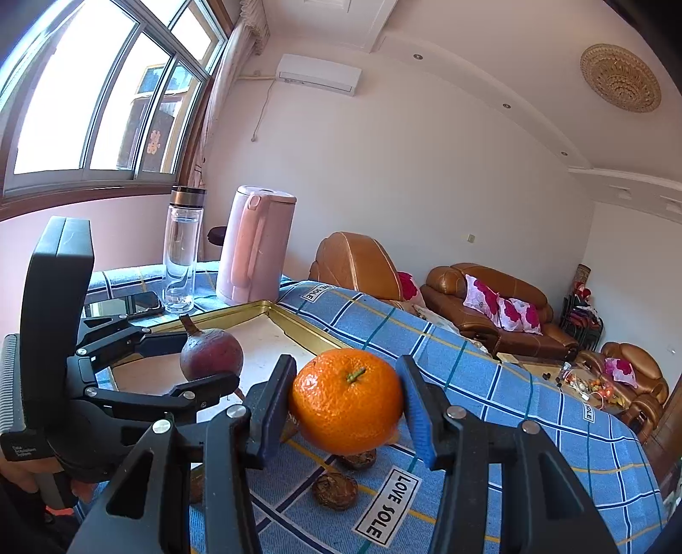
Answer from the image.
**Question:** ok so the purple fruit located at (x=211, y=354) and the tray located at (x=299, y=328), which one is further away from the camera in this shot
**Answer:** the tray

**Question:** Camera distance of the large orange located at (x=348, y=401)?
**Answer:** approx. 3 inches

**Question:** In three-dimensional space, how far apart are the tray located at (x=299, y=328) and the large orange located at (x=348, y=401)?
**Answer:** approx. 13 inches

**Question:** the camera and point (x=451, y=203) more than 180 inches apart? Write 1 for yes and 0 for no.
**Answer:** 0

**Question:** How far away does point (x=486, y=336) sit from the point where this was shot?
**Answer:** approx. 79 inches

**Question:** Could you figure out which of point (x=237, y=254) and point (x=219, y=238) is farther away?
**Answer:** point (x=219, y=238)

**Question:** Tell me which of point (x=333, y=424) and point (x=192, y=144) sits nearer to the lens.
**Answer:** point (x=333, y=424)

